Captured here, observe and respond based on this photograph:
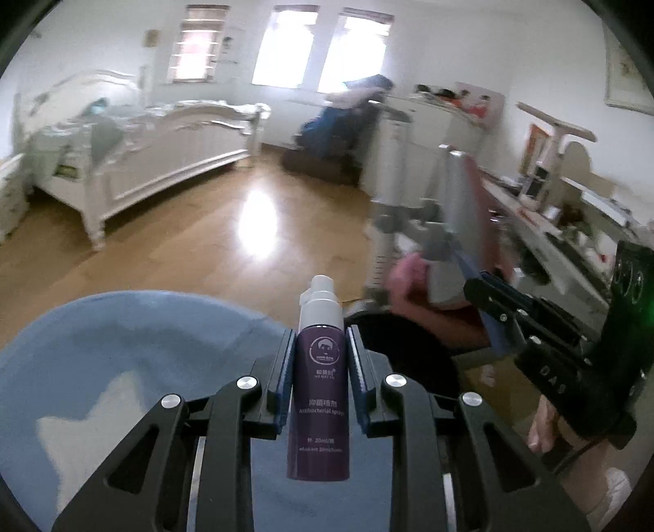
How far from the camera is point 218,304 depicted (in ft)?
0.949

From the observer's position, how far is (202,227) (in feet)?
4.744

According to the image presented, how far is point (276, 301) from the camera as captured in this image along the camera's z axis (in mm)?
1129

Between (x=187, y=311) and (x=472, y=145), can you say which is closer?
(x=187, y=311)

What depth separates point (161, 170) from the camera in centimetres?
134.3

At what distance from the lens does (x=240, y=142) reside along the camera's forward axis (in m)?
2.166

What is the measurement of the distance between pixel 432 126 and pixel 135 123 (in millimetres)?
2220

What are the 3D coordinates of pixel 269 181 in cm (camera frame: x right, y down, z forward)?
(-51.2, -89.7, 231.1)

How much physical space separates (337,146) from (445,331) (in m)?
2.424

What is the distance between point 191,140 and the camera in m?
1.503

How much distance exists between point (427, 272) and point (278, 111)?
344.6cm

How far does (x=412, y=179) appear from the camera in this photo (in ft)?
7.050

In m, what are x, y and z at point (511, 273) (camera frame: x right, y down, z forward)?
(0.351, 0.001, 0.370)

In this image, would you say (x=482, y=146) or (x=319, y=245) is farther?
(x=482, y=146)

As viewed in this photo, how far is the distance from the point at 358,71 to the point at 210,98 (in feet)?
7.448

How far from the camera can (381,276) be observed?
0.791 meters

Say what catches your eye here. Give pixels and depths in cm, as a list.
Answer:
- floor (196, 246): 129.3 cm
- purple spray bottle (320, 393): 9.2 cm

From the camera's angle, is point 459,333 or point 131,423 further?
point 459,333
